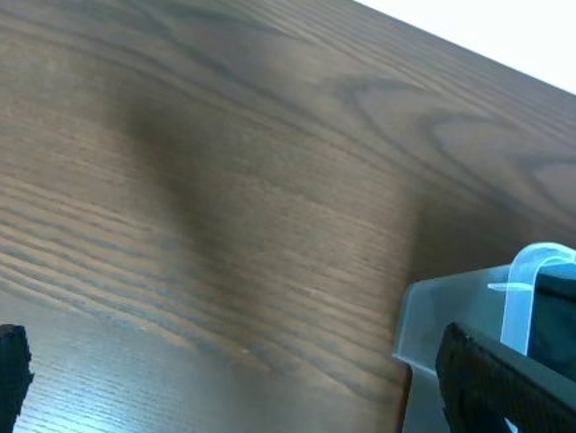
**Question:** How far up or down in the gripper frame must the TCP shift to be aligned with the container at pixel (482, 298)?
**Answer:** Down: 4.0 inches

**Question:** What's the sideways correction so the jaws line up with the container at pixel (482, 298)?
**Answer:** Right: 6.3 inches

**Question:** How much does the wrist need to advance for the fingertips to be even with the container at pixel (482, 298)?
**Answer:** 5.5 inches

